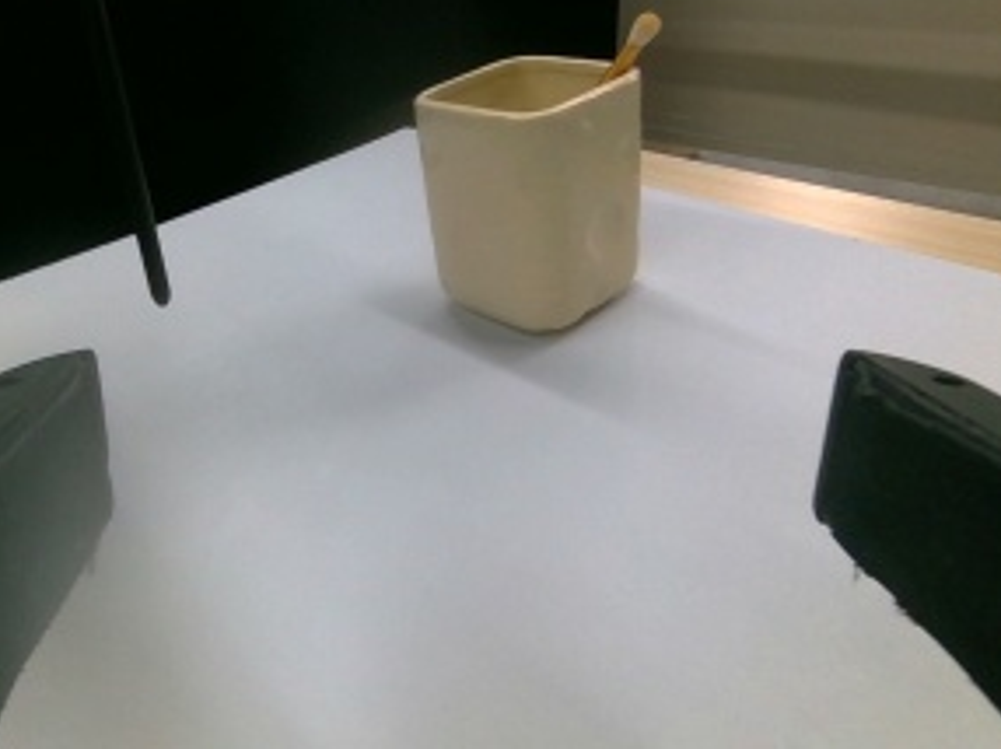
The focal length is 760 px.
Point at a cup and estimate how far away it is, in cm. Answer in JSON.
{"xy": [526, 127], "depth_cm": 30.5}
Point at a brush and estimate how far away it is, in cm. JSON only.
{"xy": [645, 26], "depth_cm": 32.6}
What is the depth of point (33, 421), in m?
0.07
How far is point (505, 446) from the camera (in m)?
0.30
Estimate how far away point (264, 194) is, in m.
0.60
